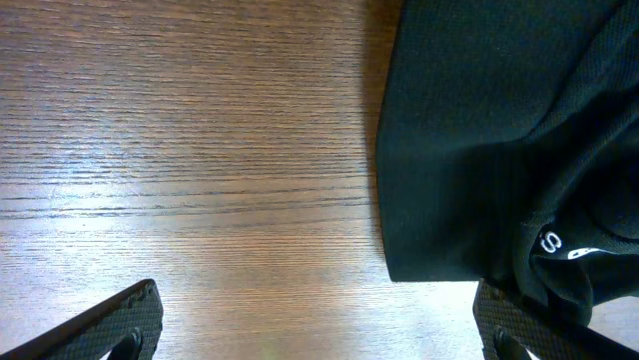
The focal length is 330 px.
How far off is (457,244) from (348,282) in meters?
0.07

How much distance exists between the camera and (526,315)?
72mm

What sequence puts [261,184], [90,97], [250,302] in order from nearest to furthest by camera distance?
[90,97], [261,184], [250,302]

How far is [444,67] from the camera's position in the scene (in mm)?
118

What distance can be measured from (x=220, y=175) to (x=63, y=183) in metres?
0.07

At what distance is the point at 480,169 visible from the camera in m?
0.15

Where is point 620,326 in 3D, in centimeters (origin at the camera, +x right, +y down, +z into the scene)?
(26.1, 12.7, 28.0)

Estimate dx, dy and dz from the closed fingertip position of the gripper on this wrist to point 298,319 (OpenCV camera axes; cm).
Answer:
(-1.4, 6.0, 12.4)

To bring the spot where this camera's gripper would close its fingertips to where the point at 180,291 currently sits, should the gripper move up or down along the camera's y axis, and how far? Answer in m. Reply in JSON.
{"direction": "down", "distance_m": 0.031}

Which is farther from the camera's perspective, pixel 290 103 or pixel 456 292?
pixel 456 292

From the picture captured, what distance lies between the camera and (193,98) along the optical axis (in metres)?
0.12

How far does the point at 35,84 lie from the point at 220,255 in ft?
0.35

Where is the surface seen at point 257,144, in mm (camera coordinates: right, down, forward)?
(-27, -15, 136)

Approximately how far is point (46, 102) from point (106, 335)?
9.3 centimetres

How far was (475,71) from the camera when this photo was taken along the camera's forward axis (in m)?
0.12

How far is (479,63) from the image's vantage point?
118 millimetres

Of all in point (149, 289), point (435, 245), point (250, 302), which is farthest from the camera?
point (250, 302)

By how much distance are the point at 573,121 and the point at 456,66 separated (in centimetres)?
6.2

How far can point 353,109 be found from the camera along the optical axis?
0.429ft

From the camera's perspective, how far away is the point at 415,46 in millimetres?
114

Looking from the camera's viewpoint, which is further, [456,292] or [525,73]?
[456,292]

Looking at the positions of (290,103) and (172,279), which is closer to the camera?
(290,103)

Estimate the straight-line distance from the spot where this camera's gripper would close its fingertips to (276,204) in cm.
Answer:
6.8

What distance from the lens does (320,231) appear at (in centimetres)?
17.0

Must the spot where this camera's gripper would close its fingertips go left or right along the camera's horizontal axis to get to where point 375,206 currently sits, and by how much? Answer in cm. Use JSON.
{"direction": "right", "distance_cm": 2.9}

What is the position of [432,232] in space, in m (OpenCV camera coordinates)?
(0.059, 0.027, 0.169)

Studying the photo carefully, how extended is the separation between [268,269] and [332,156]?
8.2cm
